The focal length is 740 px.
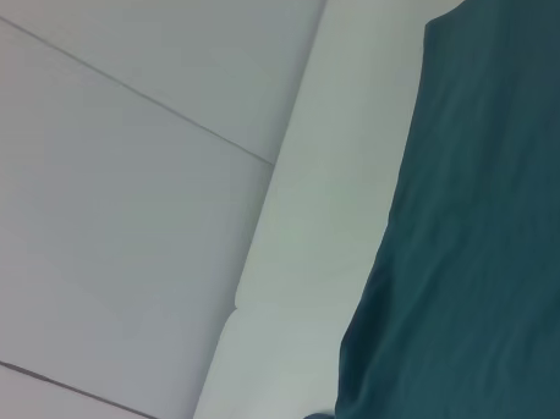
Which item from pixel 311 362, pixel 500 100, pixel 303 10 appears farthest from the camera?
pixel 303 10

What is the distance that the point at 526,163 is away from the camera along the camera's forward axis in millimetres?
533

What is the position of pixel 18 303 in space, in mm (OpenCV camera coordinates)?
(-298, 108, 852)

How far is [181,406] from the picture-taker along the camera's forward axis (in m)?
0.913

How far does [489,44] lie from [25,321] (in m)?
0.582

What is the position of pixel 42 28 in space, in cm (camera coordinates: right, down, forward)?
(-29.3, -22.3, 93.1)

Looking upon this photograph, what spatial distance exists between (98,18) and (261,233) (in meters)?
0.346

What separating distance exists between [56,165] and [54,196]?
38 mm

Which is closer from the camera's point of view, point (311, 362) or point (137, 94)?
point (311, 362)

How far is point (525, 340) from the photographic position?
45.6cm

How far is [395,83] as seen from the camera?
79.1cm

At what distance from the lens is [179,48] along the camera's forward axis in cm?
100.5

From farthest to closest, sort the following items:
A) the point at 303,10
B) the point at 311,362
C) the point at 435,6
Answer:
the point at 303,10 → the point at 435,6 → the point at 311,362

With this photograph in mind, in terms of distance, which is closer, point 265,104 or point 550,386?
point 550,386

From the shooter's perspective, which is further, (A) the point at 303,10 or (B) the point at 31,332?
(A) the point at 303,10

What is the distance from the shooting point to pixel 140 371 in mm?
897

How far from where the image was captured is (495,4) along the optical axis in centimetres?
65.9

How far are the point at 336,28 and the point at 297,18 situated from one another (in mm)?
80

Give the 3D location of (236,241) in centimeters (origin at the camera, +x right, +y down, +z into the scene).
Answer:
(-5.8, 4.2, 98.4)

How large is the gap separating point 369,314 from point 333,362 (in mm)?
65

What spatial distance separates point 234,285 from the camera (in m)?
0.969

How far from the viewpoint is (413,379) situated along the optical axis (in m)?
0.534

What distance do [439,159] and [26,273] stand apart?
19.61 inches
